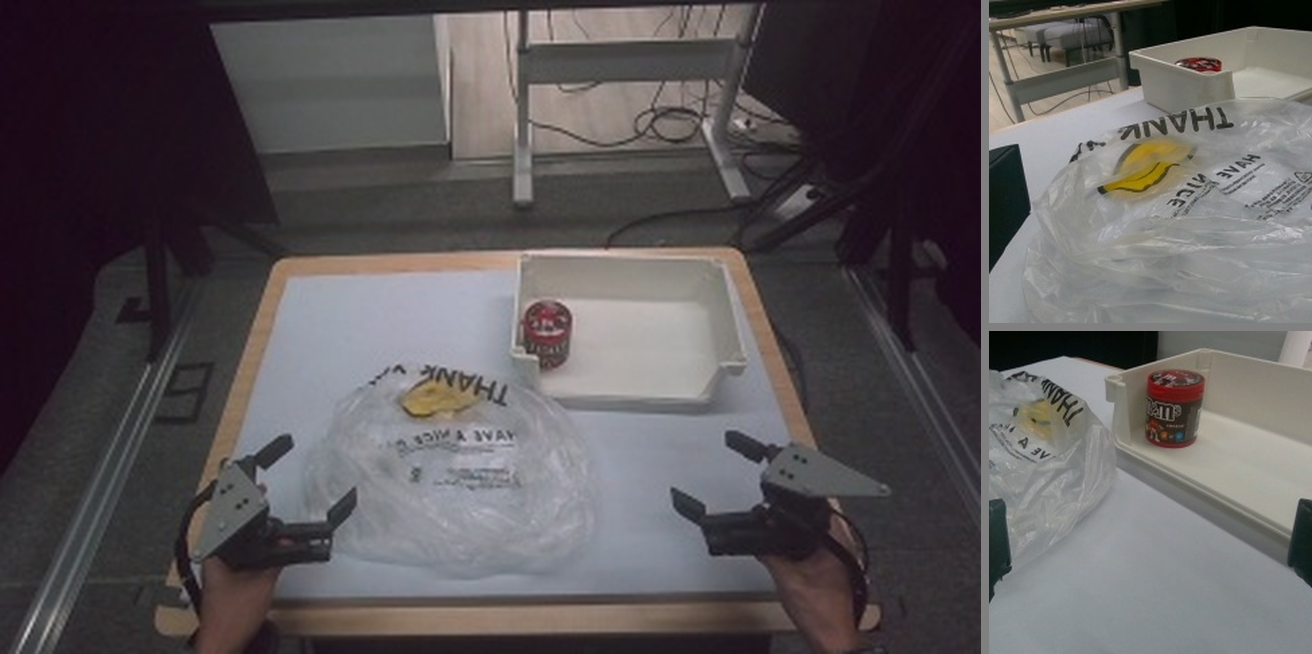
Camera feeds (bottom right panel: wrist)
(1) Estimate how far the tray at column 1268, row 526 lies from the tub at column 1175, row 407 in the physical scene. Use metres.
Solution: 0.156 m
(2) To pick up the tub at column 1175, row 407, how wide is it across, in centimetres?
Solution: 5.8 cm
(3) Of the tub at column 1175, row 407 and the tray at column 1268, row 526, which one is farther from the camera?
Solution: the tub
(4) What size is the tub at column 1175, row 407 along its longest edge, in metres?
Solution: 0.088 m
